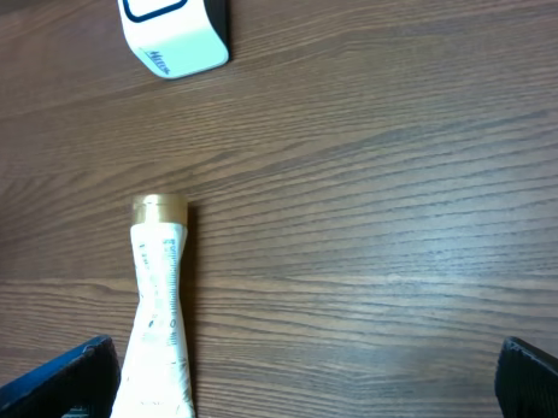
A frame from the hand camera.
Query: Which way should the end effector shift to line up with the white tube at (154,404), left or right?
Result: left
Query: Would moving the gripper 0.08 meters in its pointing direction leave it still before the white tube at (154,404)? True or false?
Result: True.
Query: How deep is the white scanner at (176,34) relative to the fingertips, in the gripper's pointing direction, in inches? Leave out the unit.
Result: 12.6
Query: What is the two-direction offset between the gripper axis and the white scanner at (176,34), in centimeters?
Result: left 12.0, then up 7.4
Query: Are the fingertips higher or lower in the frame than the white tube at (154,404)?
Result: Higher.
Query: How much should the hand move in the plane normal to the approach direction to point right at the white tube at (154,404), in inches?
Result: left 4.7, then down 7.6
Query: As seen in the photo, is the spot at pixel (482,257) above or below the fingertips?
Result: Above.
